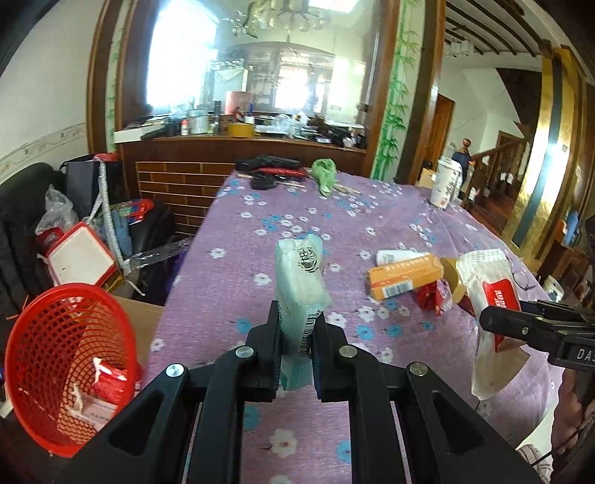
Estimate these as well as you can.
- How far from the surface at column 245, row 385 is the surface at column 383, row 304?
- 27.0 centimeters
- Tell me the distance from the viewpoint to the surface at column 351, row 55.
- 78.5 centimeters
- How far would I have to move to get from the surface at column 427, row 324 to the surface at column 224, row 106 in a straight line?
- 110.6 centimeters
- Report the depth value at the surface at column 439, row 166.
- 65.0 centimeters
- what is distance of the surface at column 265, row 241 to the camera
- 38.5 centimeters
